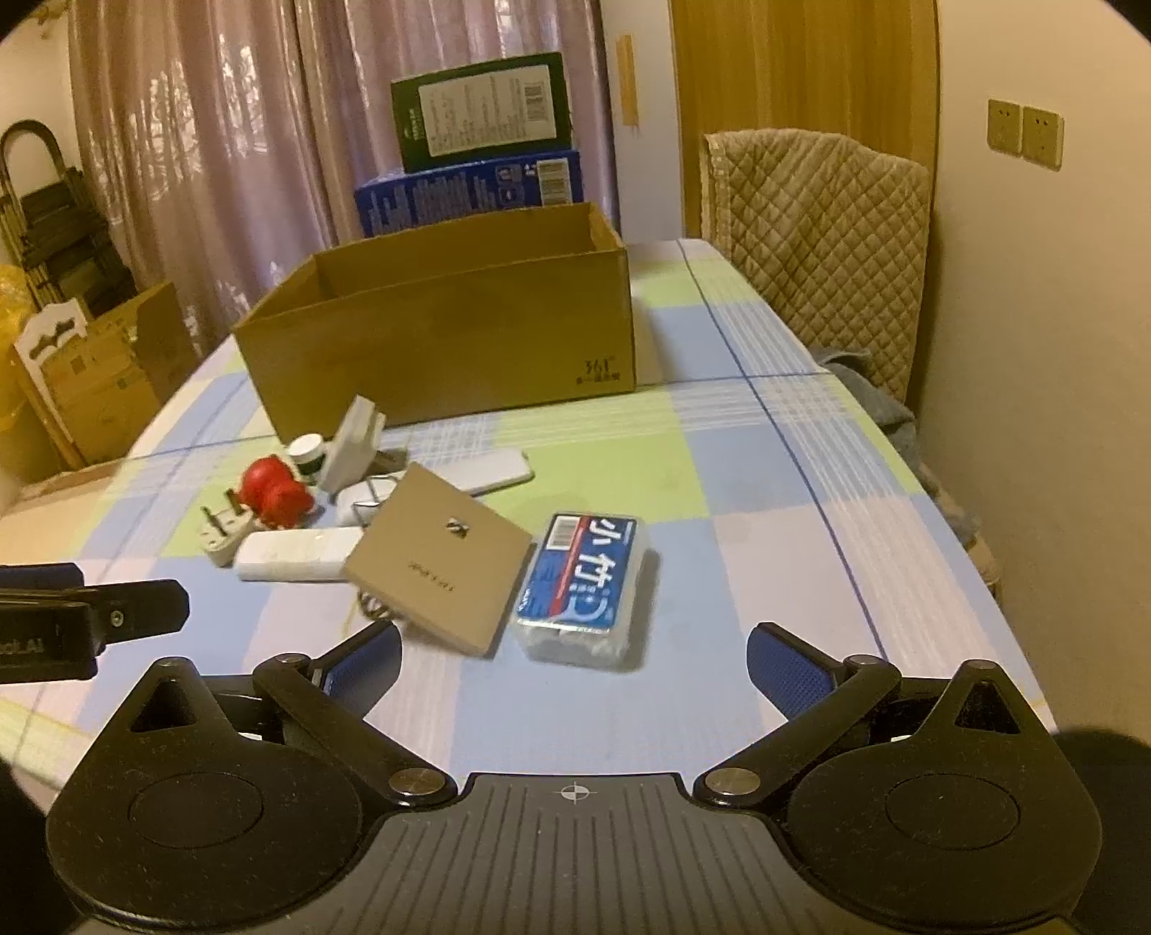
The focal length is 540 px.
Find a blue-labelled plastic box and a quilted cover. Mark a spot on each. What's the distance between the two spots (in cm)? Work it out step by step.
Blue-labelled plastic box: at (583, 582), depth: about 26.5 cm
Quilted cover: at (820, 237), depth: about 72.9 cm
Gap across the image: about 60.4 cm
Depth gap = 72.9 - 26.5 = 46.4 cm
Total distance = sqrt(gap across the image^2 + depth gap^2) = sqrt(60.4^2 + 46.4^2) = 76.2 cm
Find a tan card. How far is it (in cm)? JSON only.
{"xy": [439, 561], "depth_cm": 28.2}
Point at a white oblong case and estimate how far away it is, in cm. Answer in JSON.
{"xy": [298, 554], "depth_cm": 32.4}
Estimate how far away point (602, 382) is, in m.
0.449
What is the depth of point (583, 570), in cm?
26.9
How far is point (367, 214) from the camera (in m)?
0.569
